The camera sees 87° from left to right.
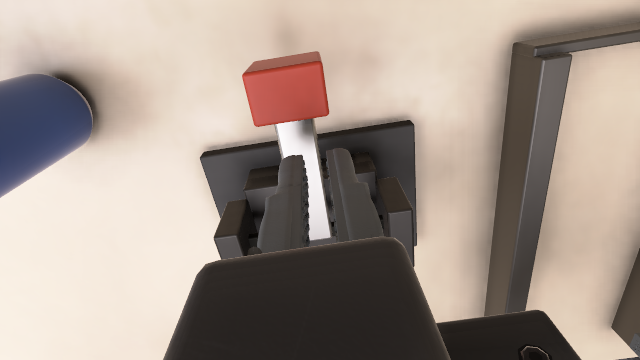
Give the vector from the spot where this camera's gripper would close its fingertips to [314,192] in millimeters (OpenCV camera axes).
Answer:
(-2, 14, 38)

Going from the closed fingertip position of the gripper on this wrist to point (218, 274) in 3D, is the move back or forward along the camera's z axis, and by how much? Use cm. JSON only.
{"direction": "back", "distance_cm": 12.1}

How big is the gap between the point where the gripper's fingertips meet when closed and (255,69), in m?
0.058

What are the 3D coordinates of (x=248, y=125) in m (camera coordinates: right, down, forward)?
(-0.057, -0.043, 0.270)

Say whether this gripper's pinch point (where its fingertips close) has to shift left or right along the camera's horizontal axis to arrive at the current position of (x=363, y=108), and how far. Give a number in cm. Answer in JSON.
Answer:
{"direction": "right", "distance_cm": 3.6}

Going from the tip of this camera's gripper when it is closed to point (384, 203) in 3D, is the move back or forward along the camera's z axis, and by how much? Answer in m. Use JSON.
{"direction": "forward", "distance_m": 0.046}

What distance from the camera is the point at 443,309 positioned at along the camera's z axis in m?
0.373

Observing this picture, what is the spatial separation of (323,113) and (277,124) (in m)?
0.028

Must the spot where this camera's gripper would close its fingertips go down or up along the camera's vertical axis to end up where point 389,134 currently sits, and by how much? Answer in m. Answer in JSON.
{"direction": "up", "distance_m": 0.029}

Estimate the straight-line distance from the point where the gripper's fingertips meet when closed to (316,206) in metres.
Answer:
0.048

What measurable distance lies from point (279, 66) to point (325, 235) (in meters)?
0.110

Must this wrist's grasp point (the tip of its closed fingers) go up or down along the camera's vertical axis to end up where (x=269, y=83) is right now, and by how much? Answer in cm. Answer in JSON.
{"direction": "up", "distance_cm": 4.1}

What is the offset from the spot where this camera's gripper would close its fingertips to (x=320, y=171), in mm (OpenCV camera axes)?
(2, 1, 32)

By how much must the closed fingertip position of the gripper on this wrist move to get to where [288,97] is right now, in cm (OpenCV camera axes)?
(-1.4, -3.5, 0.2)

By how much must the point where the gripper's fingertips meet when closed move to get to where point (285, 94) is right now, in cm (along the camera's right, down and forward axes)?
(-1.6, -3.6, 0.1)

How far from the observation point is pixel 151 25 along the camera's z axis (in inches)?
9.23

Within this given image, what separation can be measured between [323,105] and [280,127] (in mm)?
29

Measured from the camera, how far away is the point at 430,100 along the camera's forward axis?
0.871 feet

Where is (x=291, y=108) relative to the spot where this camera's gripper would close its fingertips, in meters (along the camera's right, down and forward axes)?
(-0.013, -0.030, 0.005)

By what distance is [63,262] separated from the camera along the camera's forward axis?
326 millimetres
